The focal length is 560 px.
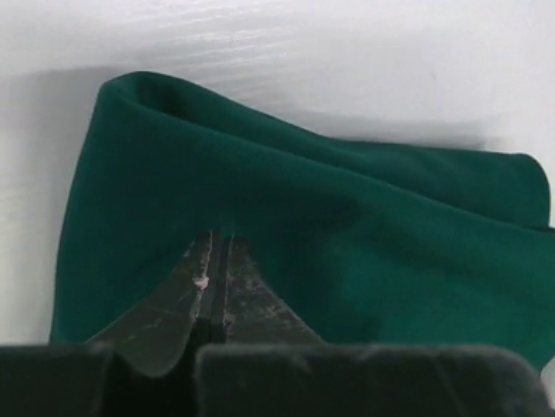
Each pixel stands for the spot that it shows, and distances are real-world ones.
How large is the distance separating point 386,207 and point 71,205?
0.404 feet

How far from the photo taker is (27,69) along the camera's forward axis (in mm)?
179

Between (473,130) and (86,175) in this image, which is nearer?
(86,175)

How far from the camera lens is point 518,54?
282 millimetres

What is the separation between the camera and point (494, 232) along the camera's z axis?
0.253m

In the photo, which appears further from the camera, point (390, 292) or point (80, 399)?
point (390, 292)

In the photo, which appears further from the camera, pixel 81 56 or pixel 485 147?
pixel 485 147

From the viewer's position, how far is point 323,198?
22.2cm

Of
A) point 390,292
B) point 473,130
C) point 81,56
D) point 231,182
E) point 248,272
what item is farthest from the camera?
point 473,130

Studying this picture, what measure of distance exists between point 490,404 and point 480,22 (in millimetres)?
264

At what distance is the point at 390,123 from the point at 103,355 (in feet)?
0.774

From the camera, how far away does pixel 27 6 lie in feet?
0.563

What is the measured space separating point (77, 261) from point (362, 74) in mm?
142

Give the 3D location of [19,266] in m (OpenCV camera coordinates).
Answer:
(-0.097, 0.022, 0.204)

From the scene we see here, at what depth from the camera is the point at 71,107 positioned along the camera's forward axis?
190mm

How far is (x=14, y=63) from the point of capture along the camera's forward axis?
0.176 meters

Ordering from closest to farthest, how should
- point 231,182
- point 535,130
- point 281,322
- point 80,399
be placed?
1. point 80,399
2. point 281,322
3. point 231,182
4. point 535,130

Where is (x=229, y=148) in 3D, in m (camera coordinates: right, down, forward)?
(-0.018, -0.022, 0.205)

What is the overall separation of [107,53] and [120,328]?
0.132m

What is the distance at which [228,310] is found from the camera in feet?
0.300

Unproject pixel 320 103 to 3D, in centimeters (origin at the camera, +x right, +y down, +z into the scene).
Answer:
(1.8, -4.5, 23.8)

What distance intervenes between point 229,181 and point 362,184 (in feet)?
0.179

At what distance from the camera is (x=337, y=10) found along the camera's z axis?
225 mm
